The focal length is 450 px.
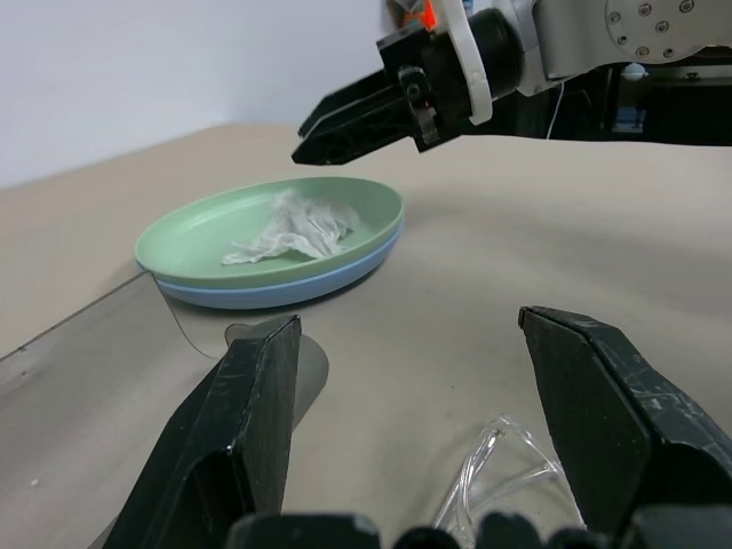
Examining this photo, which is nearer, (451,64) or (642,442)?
(642,442)

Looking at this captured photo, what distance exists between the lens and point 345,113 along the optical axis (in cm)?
26.5

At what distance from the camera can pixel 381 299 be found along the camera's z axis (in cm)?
27.6

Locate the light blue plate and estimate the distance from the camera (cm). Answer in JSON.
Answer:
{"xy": [276, 289], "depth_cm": 26.6}

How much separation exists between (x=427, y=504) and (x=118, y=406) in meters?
0.15

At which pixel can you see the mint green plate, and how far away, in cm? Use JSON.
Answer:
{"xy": [207, 228], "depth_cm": 37.8}

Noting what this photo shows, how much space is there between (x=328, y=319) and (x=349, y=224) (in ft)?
0.38

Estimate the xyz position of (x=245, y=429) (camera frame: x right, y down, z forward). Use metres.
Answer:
(-0.017, 0.021, 0.062)

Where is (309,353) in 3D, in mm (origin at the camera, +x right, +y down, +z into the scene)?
(-29, 39, 227)

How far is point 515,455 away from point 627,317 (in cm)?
12.4

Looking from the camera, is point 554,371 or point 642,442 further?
point 554,371

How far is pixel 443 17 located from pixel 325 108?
0.09 m

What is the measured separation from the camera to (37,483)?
176 mm

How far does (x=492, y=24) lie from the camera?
234mm

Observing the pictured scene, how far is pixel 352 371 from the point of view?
0.23 m

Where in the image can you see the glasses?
[503,458]

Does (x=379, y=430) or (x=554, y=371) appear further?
(x=379, y=430)

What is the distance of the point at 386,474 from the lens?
174mm

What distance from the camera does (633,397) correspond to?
2.51 inches

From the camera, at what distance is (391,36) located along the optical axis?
244 mm
